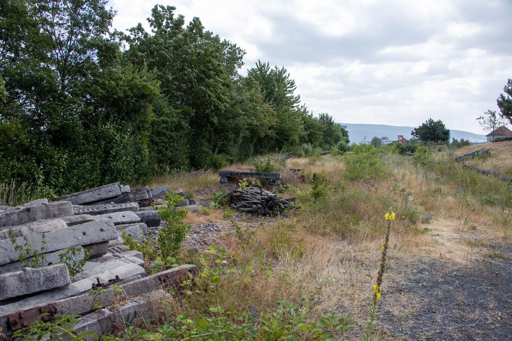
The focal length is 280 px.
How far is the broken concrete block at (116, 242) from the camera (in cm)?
420.3
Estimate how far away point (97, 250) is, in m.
3.52
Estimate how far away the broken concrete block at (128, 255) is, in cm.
372.7
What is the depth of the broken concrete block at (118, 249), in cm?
401.6
